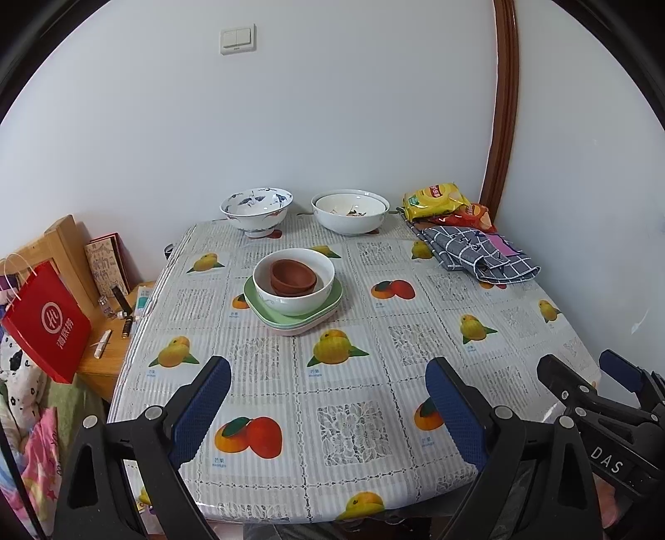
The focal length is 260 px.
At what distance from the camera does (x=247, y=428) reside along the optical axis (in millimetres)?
262

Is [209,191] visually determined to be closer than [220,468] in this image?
No

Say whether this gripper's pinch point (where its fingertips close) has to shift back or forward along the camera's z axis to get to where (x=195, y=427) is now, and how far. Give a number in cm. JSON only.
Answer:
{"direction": "back", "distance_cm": 5.7}

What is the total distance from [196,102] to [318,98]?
12.70 inches

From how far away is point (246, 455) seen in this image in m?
0.236

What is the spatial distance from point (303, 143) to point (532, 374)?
72.9 centimetres

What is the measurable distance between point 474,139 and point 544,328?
62.1 cm

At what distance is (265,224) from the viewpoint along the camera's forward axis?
55.0 cm

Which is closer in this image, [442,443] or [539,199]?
[442,443]

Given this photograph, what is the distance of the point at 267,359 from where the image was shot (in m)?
0.342

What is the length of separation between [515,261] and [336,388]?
522 millimetres

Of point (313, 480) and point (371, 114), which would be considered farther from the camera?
point (371, 114)

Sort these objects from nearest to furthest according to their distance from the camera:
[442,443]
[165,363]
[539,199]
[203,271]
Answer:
[442,443], [165,363], [203,271], [539,199]

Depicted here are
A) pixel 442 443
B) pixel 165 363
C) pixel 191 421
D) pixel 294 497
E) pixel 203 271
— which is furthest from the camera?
pixel 203 271

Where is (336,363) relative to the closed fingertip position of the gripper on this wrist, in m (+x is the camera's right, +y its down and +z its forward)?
(0.012, 0.067, 0.211)

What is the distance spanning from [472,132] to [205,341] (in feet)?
2.996

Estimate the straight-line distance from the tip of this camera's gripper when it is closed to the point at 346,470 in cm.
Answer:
19.3

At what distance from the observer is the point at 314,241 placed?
1.905 ft

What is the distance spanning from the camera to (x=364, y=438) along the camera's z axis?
25.9 centimetres

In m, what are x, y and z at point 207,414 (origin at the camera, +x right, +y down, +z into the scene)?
(-0.047, 0.049, 0.084)

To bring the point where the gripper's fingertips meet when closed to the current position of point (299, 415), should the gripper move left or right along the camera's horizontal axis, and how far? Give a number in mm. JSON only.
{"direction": "left", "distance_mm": 34}

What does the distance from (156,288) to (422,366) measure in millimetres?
515

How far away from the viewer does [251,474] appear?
218 millimetres

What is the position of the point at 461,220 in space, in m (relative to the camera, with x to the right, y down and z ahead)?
(0.369, -0.191, 0.623)

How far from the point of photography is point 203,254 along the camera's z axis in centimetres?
53.7

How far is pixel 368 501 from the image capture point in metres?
0.200

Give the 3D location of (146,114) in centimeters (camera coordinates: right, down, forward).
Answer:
(-50.3, -48.2, 44.3)
